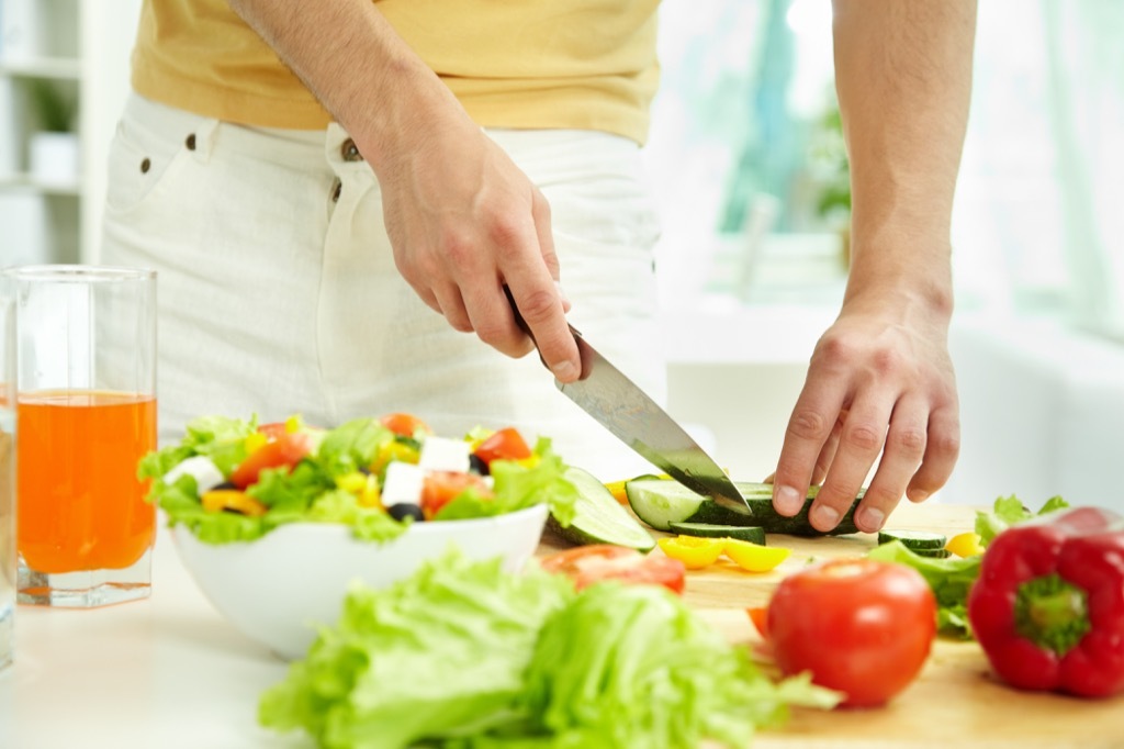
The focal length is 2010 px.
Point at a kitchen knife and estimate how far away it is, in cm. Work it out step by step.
Location: (643, 424)
Endpoints: (504, 289), (751, 514)
Apparent size = √((751 - 504)² + (514 - 289)²) = 334 px
Real size ≈ 19.1 cm
Distance from the camera = focal length · real size / apparent size = 2010 · 19.1 / 334 = 114.9 cm
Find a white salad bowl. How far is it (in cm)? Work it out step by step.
Location: (327, 568)
Endpoints: (202, 592), (540, 530)
Apparent size = √((540 - 202)² + (592 - 530)²) = 344 px
Real size ≈ 14.3 cm
Distance from the camera = focal length · real size / apparent size = 2010 · 14.3 / 344 = 83.6 cm
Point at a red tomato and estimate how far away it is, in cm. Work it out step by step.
Location: (853, 626)
Endpoints: (767, 617), (934, 636)
Apparent size = √((934 - 767)² + (636 - 617)²) = 168 px
Real size ≈ 6.8 cm
Distance from the camera = focal length · real size / apparent size = 2010 · 6.8 / 168 = 81.4 cm
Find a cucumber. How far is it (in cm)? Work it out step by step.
Location: (712, 513)
Endpoints: (629, 500), (854, 524)
Apparent size = √((854 - 629)² + (524 - 500)²) = 226 px
Real size ≈ 13.2 cm
Distance from the camera = focal length · real size / apparent size = 2010 · 13.2 / 226 = 117.4 cm
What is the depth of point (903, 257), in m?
1.245
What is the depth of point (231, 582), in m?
0.849
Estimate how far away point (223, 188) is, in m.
1.315
